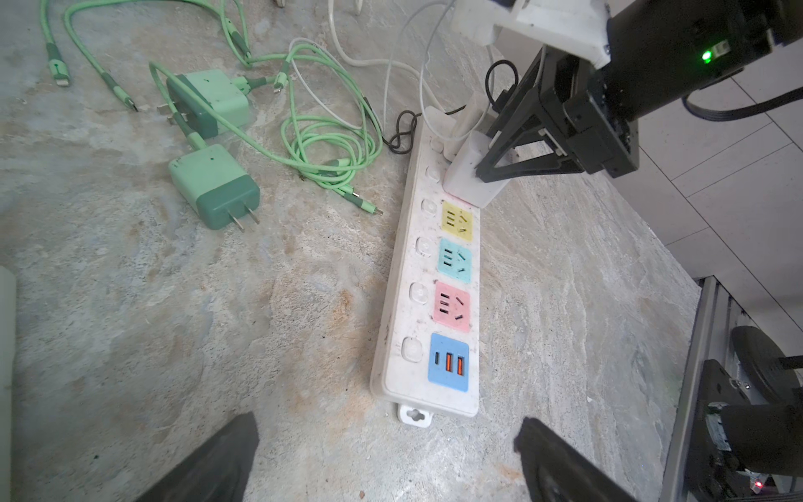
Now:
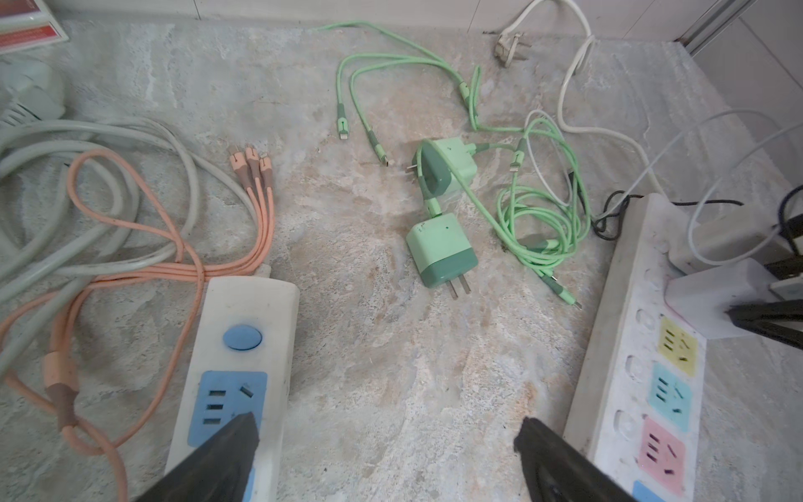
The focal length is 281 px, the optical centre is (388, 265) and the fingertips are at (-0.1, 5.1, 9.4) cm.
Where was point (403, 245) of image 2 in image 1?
[175, 192]
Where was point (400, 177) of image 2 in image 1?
[160, 122]
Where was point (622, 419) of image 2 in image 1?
[415, 288]
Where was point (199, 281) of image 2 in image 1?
out of view
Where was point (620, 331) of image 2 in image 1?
[408, 221]
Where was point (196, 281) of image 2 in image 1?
out of view
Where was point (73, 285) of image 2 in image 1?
out of view
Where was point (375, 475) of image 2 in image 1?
[172, 435]
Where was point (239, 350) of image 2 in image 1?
out of view
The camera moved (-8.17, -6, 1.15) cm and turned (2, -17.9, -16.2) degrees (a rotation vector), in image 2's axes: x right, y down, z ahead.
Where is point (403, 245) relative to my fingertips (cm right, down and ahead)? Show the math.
Match in image 1: (175, 192)
Lens distortion: small
Without the rotation = (175, 192) rotated by (-2, 17.9, 16.2) degrees = (312, 176)
Disparity in x = 312 - 403 = -91 px
Pixels from centre = 312 - 388 = -76 px
Depth = (focal length × move right - pixels from centre × move ahead) / disparity = (281 × (-8.17) - (-76) × 1.15) / (-91) = (-2295.77 - (-87.4)) / (-91) = -2208.37 / (-91) = 24.3 cm
Right of the camera = (x - centre x) × depth / focal length = (403 - 388) × 24.3 / 281 = 1.3 cm
Down from the camera = (y - centre y) × depth / focal length = (245 - 265) × 24.3 / 281 = -1.7 cm
Offset = (right, down, depth) - fingertips = (1.3, -1.7, 24.3) - (-0.1, 5.1, 9.4) = (1.4, -6.8, 14.9) cm
Between the fingers? no
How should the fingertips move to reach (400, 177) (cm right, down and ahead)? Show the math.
Match in image 1: (160, 122)
Lens distortion: small
Without the rotation = (160, 122) rotated by (-2, 17.9, 16.2) degrees = (318, 117)
Disparity in x = 318 - 400 = -82 px
Pixels from centre = 318 - 388 = -70 px
Depth = (focal length × move right - pixels from centre × move ahead) / disparity = (281 × (-8.17) - (-70) × 1.15) / (-82) = (-2295.77 - (-80.5)) / (-82) = -2215.27 / (-82) = 27.0 cm
Right of the camera ≈ 1.1 cm
Down from the camera ≈ -8.0 cm
Offset = (right, down, depth) - fingertips = (1.1, -8.0, 27.0) - (-0.1, 5.1, 9.4) = (1.2, -13.1, 17.6) cm
Between the fingers? no
